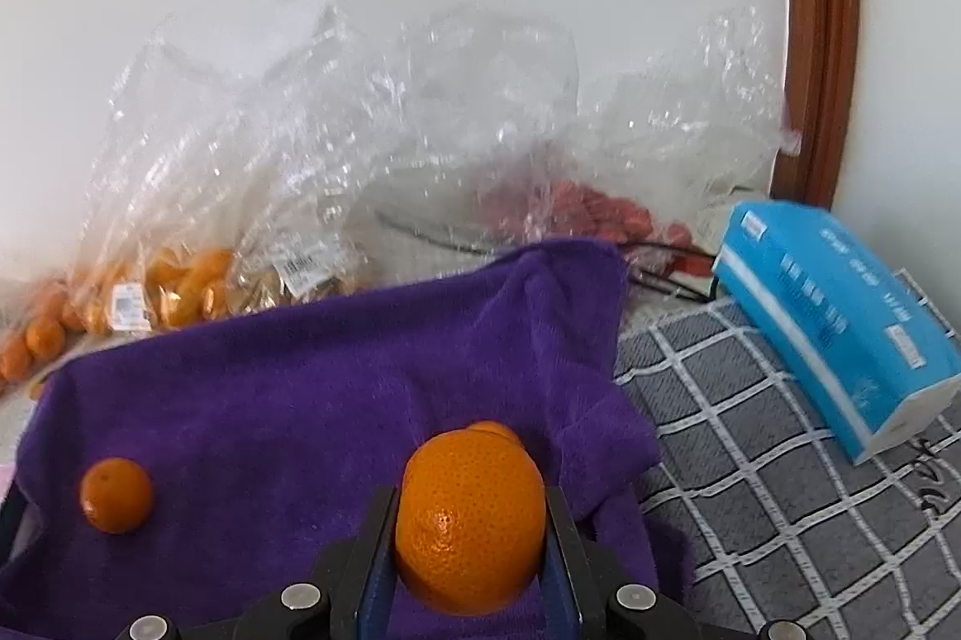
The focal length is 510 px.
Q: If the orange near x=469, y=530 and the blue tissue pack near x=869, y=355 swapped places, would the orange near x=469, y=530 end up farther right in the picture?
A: yes
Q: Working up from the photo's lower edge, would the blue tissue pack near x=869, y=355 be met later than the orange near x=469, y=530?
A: yes
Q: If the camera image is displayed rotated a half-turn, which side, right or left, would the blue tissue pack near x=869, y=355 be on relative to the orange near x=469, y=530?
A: left
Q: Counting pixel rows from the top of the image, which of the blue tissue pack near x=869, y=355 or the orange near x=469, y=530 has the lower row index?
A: the blue tissue pack
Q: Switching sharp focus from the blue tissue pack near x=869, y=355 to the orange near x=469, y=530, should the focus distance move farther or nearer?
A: nearer
